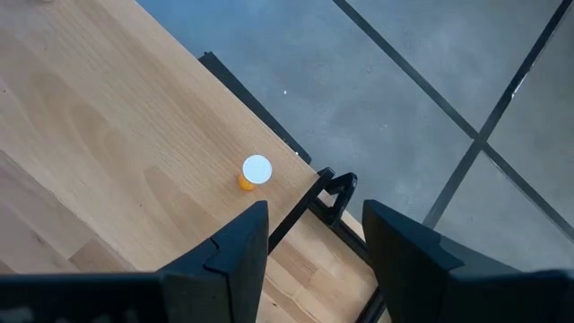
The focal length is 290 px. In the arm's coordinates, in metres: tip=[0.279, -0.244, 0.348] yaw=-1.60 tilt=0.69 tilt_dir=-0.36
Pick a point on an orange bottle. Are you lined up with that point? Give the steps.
Orange bottle: at (253, 173)
Going straight down, the gripper lands at: (251, 234)
Gap right in the image ≈ -0.008 m
Gap up in the image ≈ 0.050 m
Image right, in the arm's axes = (cos(yaw), sin(yaw)) = (cos(-1.60), sin(-1.60)) = (-0.029, -1.000)
Image up, in the arm's axes = (-sin(yaw), cos(yaw)) = (1.000, -0.029)
Move = gap right × image right + gap up × image up = -0.008 × (-0.029, -1.000) + 0.050 × (1.000, -0.029) = (0.050, 0.007) m
Target = tip + move = (0.279, -0.244) + (0.050, 0.007) = (0.329, -0.237) m
Distance to move = √(0.050² + 0.007²) = 0.050 m
Lined up (within 0.02 m)? 0.050 ≥ 0.02, so no
